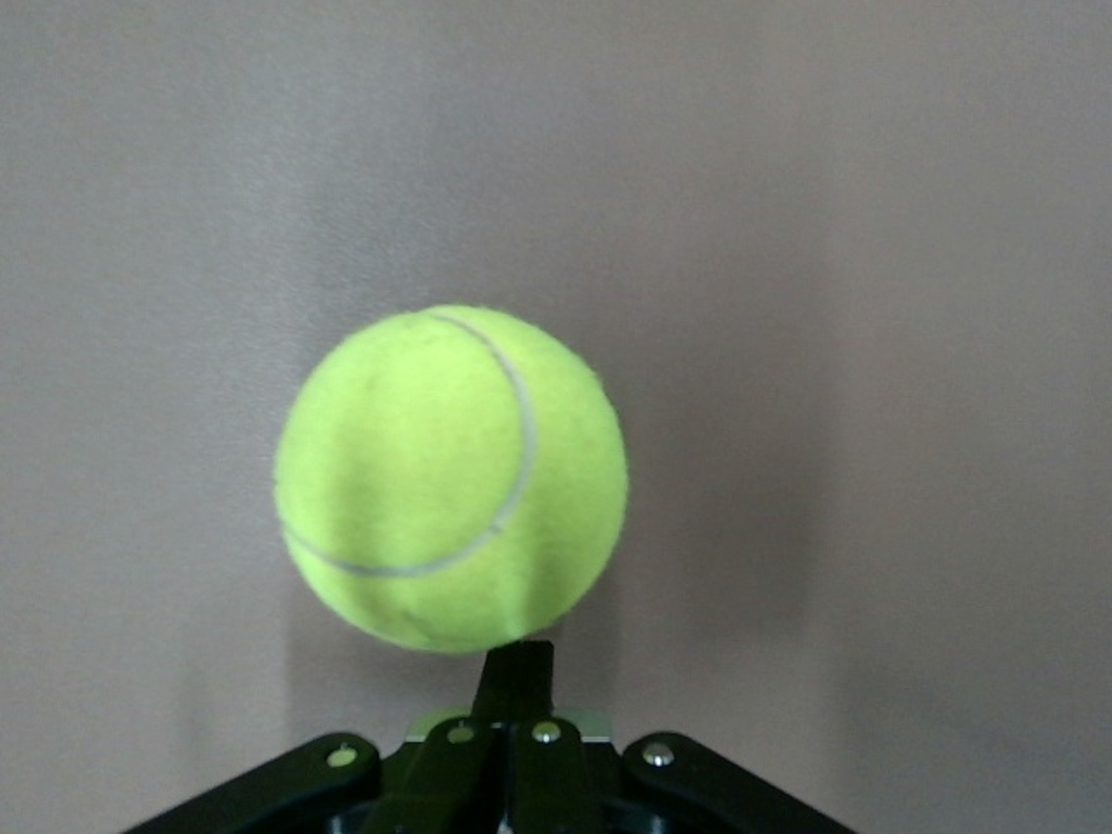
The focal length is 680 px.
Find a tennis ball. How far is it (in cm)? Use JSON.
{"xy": [449, 461], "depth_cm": 10.0}
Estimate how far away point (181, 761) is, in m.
0.152
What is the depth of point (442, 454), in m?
0.100
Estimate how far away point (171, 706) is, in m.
0.151
